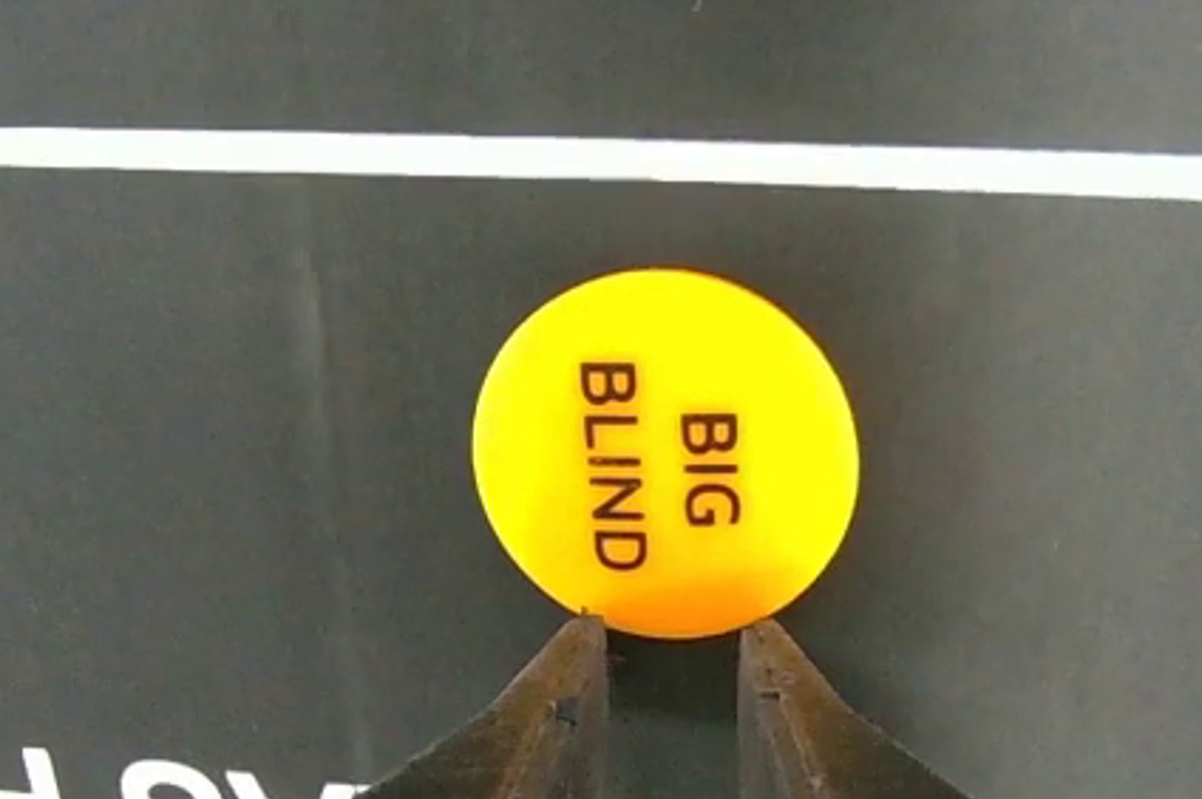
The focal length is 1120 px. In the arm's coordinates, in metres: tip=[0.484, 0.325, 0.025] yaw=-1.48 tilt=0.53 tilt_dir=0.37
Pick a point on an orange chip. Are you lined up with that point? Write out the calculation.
Orange chip: pixel (667, 451)
Going straight down, the gripper lands at: (672, 641)
Error right in the picture ≈ -0.001 m
Error up in the picture ≈ 0.027 m
Picture right, in the arm's axes = (cos(yaw), sin(yaw)) = (cos(-1.48), sin(-1.48)) = (0.091, -0.996)
Picture up, in the arm's axes = (-sin(yaw), cos(yaw)) = (0.996, 0.091)
Move = error right · picture right + error up · picture up = -0.001 · (0.091, -0.996) + 0.027 · (0.996, 0.091) = (0.027, 0.003) m
Target = tip + move = (0.484, 0.325) + (0.027, 0.003) = (0.511, 0.328) m
Length of the move = √(0.027² + 0.003²) = 0.027 m
Lined up (within 0.02 m)? 0.027 ≥ 0.02, so no
